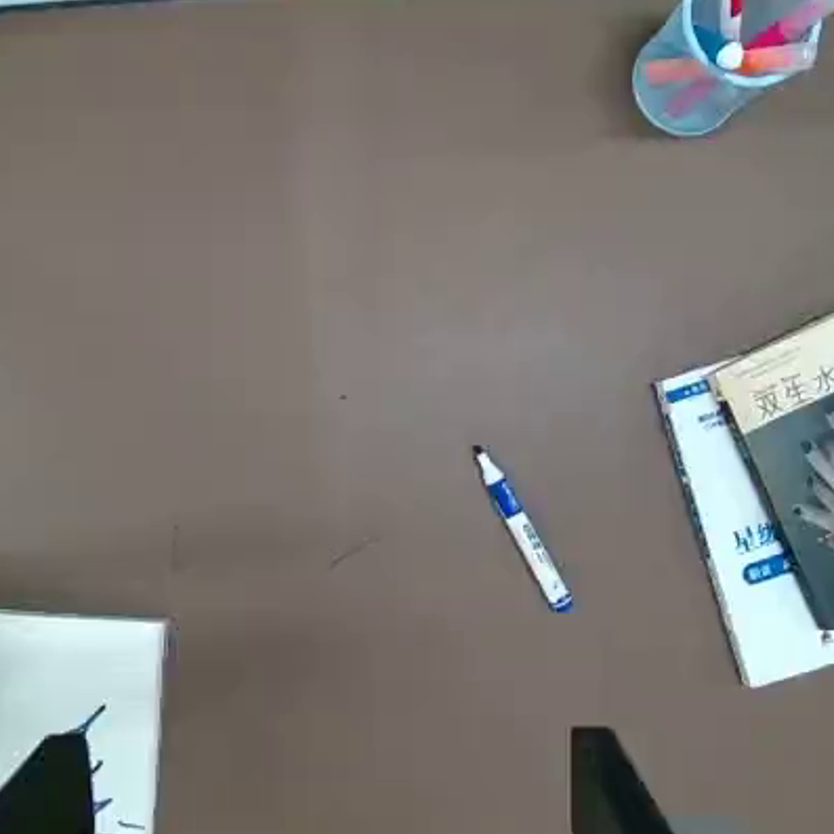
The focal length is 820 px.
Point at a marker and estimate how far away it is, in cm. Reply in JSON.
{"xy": [555, 591], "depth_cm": 59.8}
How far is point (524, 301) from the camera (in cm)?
60.6
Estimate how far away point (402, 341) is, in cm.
60.4
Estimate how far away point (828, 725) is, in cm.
61.1
